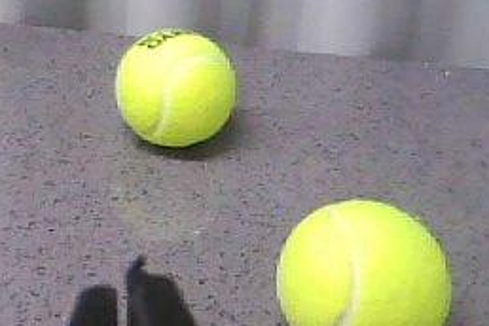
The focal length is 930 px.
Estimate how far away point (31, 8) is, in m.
0.69
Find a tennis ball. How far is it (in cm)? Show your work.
Location: (364, 279)
Opposite edges: (277, 285), (450, 285)
Size in pixels = 450 - 277 = 173 px
Real size ≈ 6.6 cm
Depth = focal length * real size / size in pixels = 930 * 6.6 / 173 = 35.5 cm
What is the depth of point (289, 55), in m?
0.66
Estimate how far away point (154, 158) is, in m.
0.53
